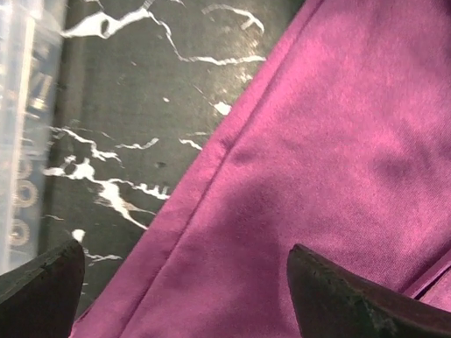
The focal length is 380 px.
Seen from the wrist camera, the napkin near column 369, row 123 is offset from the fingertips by 8 cm right.
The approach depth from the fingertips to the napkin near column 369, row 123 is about 4 cm.
